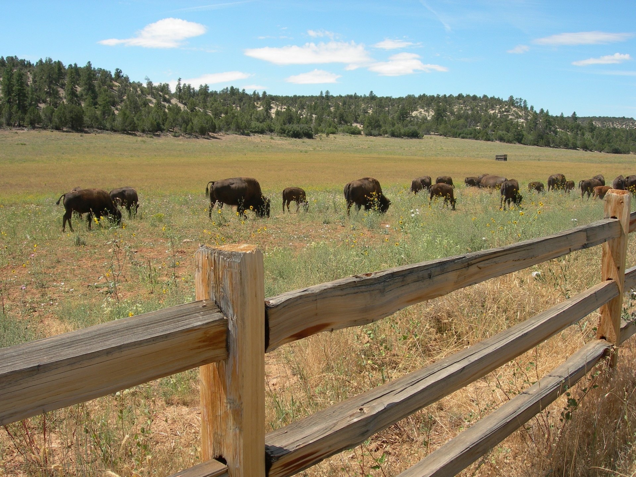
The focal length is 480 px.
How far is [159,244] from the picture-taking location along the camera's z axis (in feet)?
38.8

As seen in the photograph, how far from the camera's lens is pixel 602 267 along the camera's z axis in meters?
4.11

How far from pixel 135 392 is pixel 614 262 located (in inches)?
160

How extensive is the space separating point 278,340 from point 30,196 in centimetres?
2464

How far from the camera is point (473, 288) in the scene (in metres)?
5.55

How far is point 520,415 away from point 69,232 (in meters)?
13.8

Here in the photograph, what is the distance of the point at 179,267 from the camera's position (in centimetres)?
973

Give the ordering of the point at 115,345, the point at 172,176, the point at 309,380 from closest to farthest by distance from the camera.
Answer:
1. the point at 115,345
2. the point at 309,380
3. the point at 172,176

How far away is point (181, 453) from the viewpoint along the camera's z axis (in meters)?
2.86

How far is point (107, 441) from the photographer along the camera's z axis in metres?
2.74

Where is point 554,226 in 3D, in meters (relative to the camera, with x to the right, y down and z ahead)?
(4.55, -0.23, 9.33)

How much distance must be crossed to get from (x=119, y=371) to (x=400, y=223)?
11.1m

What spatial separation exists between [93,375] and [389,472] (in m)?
2.20

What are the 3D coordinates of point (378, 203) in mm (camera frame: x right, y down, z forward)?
(1996, -1160, 16078)

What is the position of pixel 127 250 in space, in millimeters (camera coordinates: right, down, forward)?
(-3869, 253, 9844)

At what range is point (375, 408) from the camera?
1.98m

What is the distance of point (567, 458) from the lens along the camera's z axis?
294 centimetres

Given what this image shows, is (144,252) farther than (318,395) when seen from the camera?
Yes

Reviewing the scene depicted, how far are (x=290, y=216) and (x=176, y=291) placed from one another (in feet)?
30.7

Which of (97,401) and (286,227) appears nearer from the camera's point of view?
(97,401)

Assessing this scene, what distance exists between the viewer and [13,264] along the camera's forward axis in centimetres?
1009

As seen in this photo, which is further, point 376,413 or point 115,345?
point 376,413

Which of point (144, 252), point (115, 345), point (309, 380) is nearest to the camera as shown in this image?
point (115, 345)
